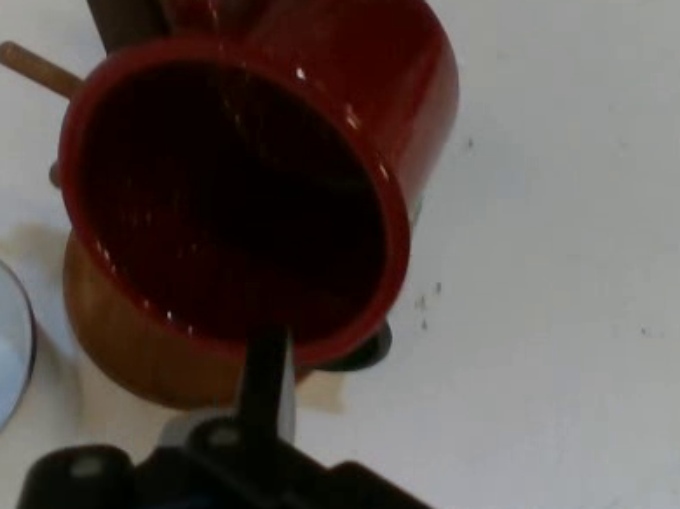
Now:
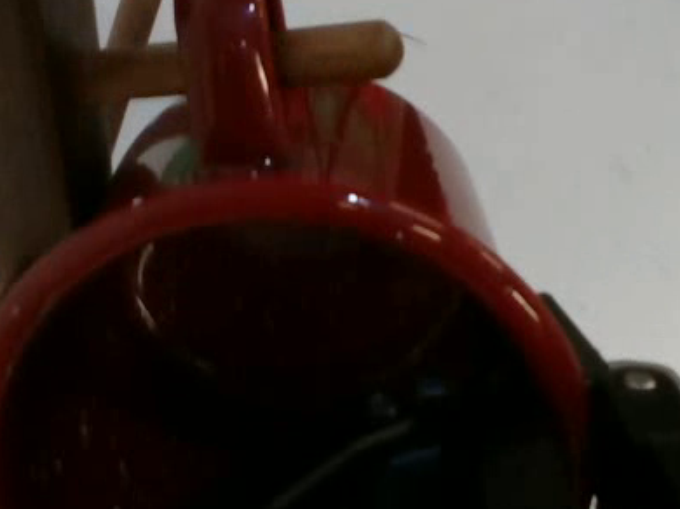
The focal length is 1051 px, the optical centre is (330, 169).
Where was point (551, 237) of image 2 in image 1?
[582, 60]
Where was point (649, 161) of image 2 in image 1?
out of view
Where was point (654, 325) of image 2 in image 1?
[674, 124]
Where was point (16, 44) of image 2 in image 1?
out of view
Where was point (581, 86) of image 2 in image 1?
out of view
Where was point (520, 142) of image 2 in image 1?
out of view
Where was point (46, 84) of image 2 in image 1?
out of view
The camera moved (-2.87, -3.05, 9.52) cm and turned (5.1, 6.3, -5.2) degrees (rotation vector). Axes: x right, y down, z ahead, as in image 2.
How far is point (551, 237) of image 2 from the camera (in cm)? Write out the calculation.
Match in image 1: (582, 60)
Lens distortion: small
Without the rotation = (582, 60) rotated by (-5.1, -6.3, 5.2) degrees = (466, 173)
Shift in x = 466 - 551 = -85 px
Pixels from centre = 466 - 330 = 136 px
Depth = (focal length * move right - pixels from centre * move ahead) / shift = (1051 * (-2.87) - 136 * 9.52) / (-85) = (-3016.37 - 1294.72) / (-85) = -4311.09 / (-85) = 50.7 cm
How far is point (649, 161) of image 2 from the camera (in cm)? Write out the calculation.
Match in image 1: out of view, so can't triangulate
Depth ~ 54.0 cm
